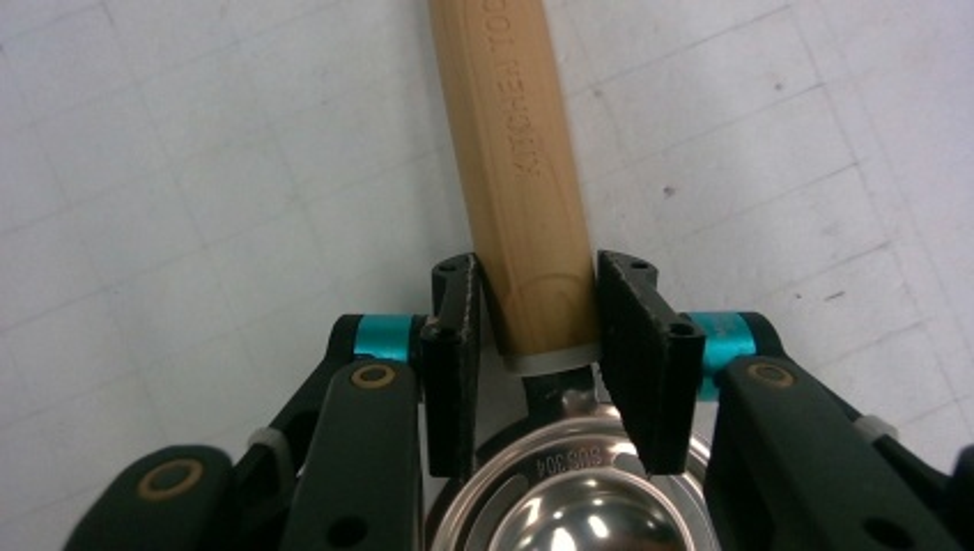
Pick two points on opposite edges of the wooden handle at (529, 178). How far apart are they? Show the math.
Real span ≈ 2.0 cm
Edge pixels: (465, 191), (575, 170)
Span in pixels = sqrt((575 - 465)^2 + (191 - 170)^2) = 112 px
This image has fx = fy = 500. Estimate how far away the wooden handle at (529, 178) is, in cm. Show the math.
Distance = focal length * real span / span in pixels = 500 * 2.0 / 112 = 8.9 cm
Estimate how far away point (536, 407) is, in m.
0.088
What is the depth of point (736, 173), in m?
0.113
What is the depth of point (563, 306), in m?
0.085
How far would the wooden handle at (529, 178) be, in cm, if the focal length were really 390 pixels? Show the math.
Distance = focal length * real span / span in pixels = 390 * 2.0 / 112 = 7.0 cm
